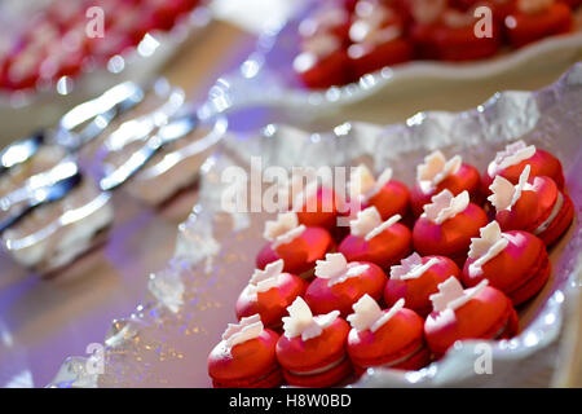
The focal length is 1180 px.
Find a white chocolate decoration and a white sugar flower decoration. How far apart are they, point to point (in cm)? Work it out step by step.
White chocolate decoration: at (305, 321), depth ≈ 61.8 cm
White sugar flower decoration: at (454, 294), depth ≈ 59.0 cm
Gap in the image plane ≈ 7.6 cm
Depth gap = 61.8 − 59.0 = 2.8 cm
Total distance = √(gap in the image plane² + depth gap²) = √(7.6² + 2.8²) = 8.1 cm
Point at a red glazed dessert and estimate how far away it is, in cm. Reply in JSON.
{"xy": [468, 315], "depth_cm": 57.8}
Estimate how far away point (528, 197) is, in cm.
63.2
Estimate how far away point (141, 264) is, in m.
0.810
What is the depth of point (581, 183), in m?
0.652
